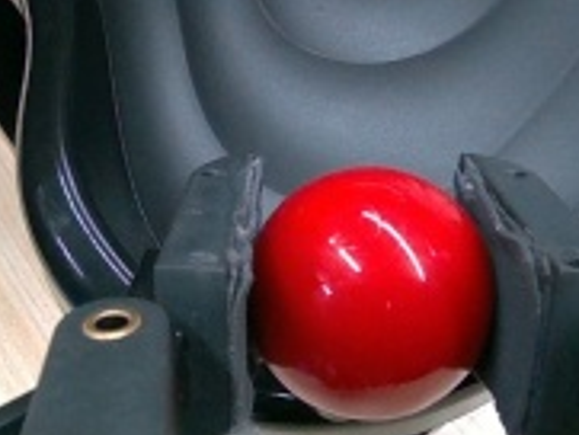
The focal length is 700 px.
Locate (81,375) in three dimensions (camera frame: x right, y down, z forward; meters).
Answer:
(-0.019, 0.014, 0.064)

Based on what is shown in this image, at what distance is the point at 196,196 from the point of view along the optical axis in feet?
0.30

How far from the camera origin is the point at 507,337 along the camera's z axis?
8.2 centimetres

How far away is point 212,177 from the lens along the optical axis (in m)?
0.10

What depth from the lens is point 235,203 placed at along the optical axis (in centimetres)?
8.9

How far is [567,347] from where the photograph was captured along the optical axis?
0.07 m

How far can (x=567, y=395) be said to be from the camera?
7.6 cm

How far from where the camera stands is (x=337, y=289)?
0.261 ft

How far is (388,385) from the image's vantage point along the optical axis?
3.20 inches

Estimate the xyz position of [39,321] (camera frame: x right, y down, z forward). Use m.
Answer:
(-0.082, 0.034, 0.232)

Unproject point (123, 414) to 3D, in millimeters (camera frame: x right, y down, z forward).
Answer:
(-14, 16, 59)

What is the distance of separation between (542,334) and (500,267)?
0.48 inches

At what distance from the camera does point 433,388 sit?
0.08 m

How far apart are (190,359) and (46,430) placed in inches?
0.80

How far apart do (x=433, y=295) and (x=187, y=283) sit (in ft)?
0.09

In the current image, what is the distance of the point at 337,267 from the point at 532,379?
0.079 feet
